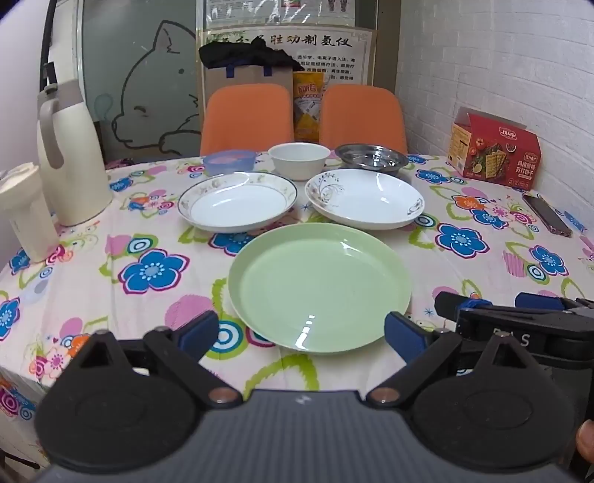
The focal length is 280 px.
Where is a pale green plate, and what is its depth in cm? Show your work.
Position in the image: (314, 287)
Endpoints: (228, 288), (411, 288)
Apparent size = 411 − 228 = 183 px
True size ≈ 18.1 cm
Depth = focal length × true size ÷ apparent size = 280 × 18.1 ÷ 183 = 27.7 cm
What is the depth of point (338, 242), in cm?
34.0
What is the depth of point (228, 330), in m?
0.236
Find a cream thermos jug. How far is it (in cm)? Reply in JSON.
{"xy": [77, 190], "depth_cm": 35.0}
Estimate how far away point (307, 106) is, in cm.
128.2
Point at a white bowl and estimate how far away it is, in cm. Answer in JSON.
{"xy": [357, 198], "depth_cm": 44.7}
